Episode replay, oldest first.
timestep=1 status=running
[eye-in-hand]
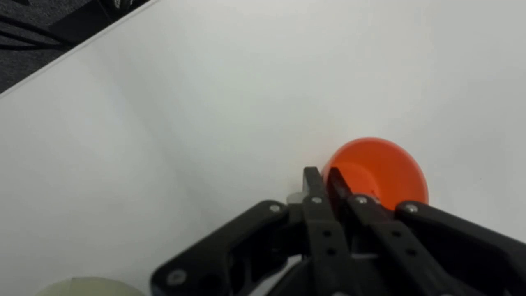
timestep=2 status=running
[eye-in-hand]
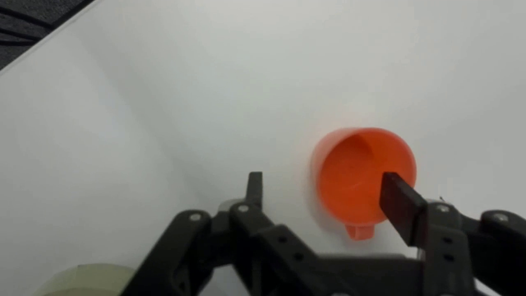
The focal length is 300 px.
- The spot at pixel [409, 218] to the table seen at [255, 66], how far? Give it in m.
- 0.123 metres
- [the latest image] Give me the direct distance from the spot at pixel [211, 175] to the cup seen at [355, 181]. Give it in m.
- 0.102 metres
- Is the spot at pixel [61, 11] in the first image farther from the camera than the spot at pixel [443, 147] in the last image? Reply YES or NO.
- YES
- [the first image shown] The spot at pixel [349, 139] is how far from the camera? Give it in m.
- 0.215 metres
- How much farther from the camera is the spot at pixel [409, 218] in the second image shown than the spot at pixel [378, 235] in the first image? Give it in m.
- 0.037 metres
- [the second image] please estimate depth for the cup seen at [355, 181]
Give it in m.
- 0.214 metres
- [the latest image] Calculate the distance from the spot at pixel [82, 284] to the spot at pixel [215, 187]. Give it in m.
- 0.108 metres
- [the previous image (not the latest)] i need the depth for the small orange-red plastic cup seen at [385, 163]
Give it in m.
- 0.192 metres
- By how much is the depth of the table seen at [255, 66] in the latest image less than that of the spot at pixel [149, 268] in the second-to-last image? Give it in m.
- 0.033 metres
